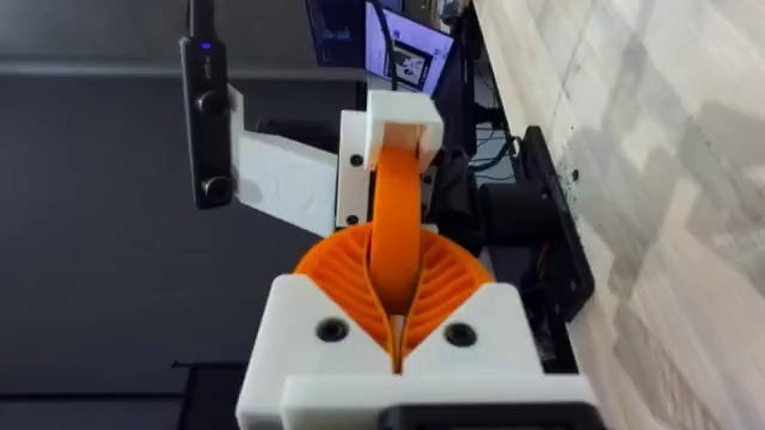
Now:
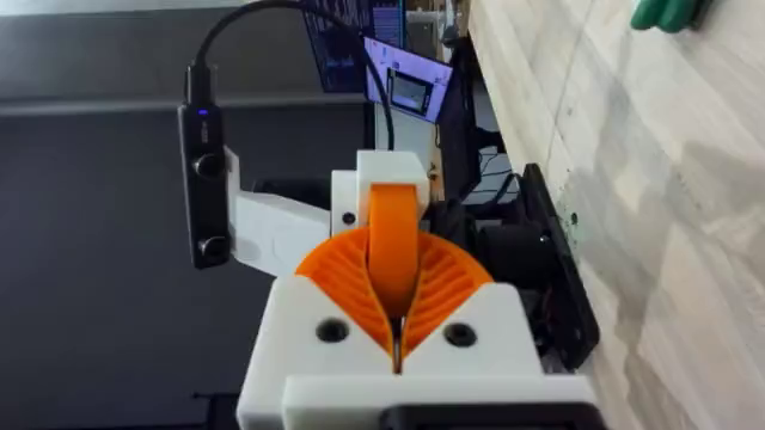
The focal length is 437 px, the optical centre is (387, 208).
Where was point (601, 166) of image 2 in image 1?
[609, 122]
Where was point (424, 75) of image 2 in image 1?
[424, 46]
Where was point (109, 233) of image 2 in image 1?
[91, 194]
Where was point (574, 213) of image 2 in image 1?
[575, 170]
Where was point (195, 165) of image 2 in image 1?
[198, 102]
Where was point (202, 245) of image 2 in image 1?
[205, 185]
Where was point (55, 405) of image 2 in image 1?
[32, 364]
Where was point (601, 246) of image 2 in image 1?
[602, 203]
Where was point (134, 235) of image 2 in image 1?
[117, 198]
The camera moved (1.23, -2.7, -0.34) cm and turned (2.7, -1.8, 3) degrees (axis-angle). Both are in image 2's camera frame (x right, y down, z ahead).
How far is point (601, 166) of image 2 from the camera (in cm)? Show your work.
Match in image 1: (609, 122)
Lens distortion: small
Corrected for the turn = (609, 122) rotated by (-2.7, 1.8, -3) degrees = (620, 130)
Shift in y = 130 - 166 = -36 px
Pixels from centre = 130 - 208 = -78 px
Depth = (focal length * move down - pixels from centre * move ahead) / shift = (437 * (-2.7) - (-78) * (-0.34)) / (-36) = (-1179.9 - 26.52) / (-36) = -1206.42 / (-36) = 33.5 cm
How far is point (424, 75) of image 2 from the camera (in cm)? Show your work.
Match in image 1: (424, 46)
Lens distortion: small
Corrected for the turn = (424, 46) rotated by (-2.7, 1.8, -3) degrees = (429, 67)
Shift in y = 67 - 75 = -8 px, too small to triangulate
Estimated depth ≈ 105.8 cm
